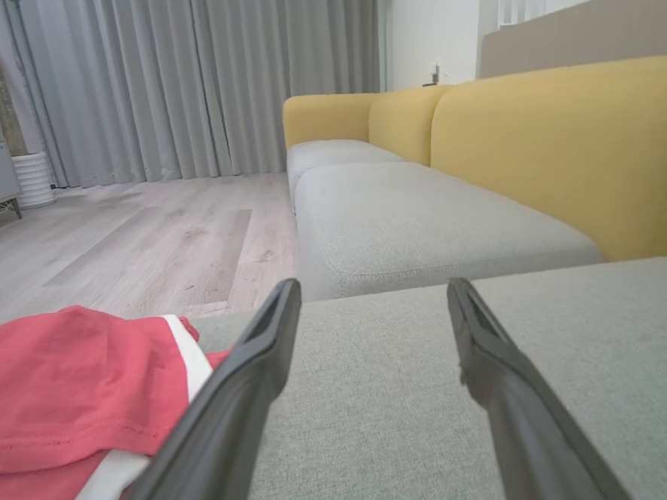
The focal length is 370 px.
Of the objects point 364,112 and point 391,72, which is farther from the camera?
point 391,72

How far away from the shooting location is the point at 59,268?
5.424 ft

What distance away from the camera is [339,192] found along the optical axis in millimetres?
1048

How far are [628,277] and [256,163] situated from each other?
136.81 inches

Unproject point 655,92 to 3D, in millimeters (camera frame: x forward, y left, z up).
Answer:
(595, -578, 288)

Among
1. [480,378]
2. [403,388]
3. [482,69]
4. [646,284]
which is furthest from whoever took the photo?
[482,69]

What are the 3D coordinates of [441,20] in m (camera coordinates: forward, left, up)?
(2.063, -0.618, 1.315)

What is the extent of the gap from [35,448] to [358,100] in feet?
9.152

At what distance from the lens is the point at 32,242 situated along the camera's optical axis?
2.014 meters

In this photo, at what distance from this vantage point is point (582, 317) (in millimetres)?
348

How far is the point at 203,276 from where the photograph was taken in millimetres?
1474

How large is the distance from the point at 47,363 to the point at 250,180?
3161 mm

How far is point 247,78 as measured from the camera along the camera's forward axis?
3356 mm

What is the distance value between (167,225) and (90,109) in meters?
1.911

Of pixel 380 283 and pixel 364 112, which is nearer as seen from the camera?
pixel 380 283

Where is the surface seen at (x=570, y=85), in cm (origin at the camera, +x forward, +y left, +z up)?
(80.8, -55.3, 38.9)

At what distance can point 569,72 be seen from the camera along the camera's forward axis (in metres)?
0.843

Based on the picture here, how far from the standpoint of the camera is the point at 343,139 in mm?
2757

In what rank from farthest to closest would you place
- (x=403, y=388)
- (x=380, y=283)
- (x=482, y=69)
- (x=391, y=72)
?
(x=391, y=72) → (x=482, y=69) → (x=380, y=283) → (x=403, y=388)

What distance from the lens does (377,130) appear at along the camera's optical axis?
2454 millimetres

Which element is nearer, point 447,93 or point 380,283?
point 380,283

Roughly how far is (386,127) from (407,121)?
38.9cm

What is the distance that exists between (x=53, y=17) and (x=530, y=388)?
4120 millimetres
